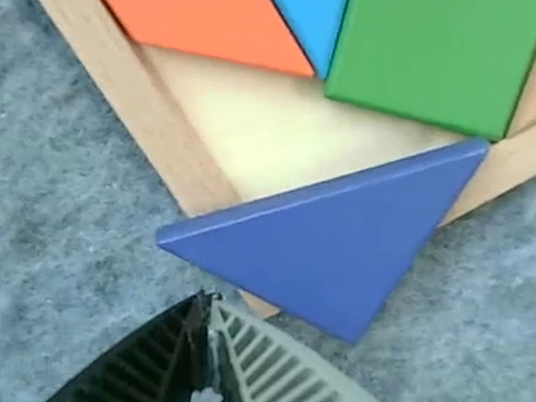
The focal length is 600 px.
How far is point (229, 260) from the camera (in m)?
0.121
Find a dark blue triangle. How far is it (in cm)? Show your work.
Location: (323, 249)
Edges: (320, 183), (362, 333)
Apparent span = √((362 - 320)² + (333 - 183)²) = 156 px
Physical span ≈ 3.3 cm
Depth = focal length · physical span / apparent span = 600 · 3.3 / 156 = 12.7 cm
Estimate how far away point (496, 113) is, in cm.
11.3
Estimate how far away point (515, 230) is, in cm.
13.1
